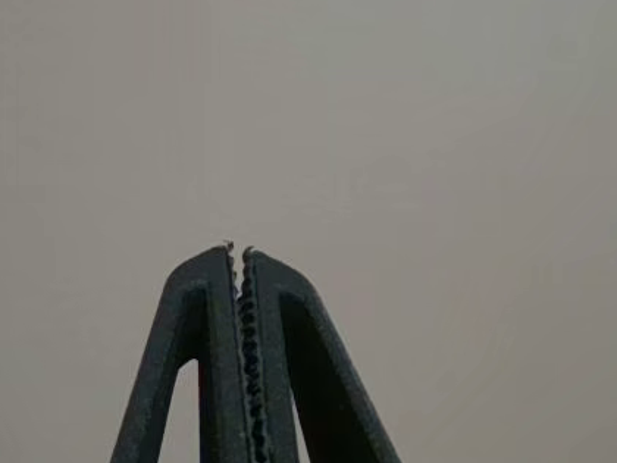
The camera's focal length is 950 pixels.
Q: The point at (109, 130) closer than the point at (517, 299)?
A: yep
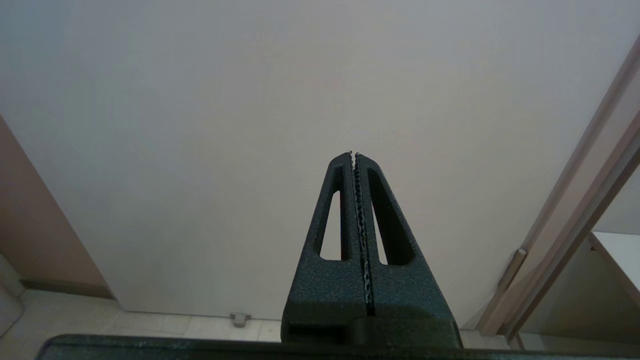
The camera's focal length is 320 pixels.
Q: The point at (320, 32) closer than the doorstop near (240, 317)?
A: yep
